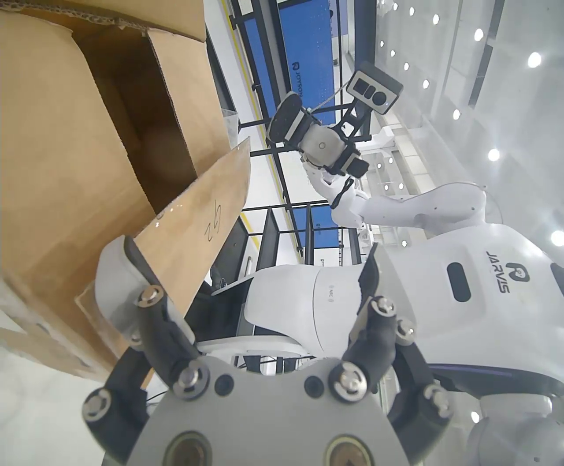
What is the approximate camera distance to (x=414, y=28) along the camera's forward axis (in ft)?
13.399

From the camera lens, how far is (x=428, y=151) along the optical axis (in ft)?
14.635

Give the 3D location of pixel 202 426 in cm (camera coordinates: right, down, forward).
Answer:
(-1.7, 4.7, 5.0)

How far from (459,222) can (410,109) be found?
6196mm

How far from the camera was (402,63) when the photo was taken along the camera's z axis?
4.798 metres

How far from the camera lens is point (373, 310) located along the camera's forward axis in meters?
0.076

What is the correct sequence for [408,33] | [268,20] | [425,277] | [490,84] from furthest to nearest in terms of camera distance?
[408,33] → [490,84] → [268,20] → [425,277]

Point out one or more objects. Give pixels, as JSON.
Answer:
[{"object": "cardboard", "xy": [189, 229]}]

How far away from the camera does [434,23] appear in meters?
3.597

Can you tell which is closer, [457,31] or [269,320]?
[269,320]

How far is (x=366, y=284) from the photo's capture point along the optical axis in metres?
0.100

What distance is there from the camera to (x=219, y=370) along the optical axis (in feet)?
0.200

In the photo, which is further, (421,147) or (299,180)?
(421,147)

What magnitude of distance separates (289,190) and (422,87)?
4134mm

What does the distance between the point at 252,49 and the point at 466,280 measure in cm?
290.4

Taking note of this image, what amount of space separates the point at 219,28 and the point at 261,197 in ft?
5.994

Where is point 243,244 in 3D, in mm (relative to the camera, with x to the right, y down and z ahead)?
(-251, 71, 2052)

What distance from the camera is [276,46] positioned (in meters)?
0.839
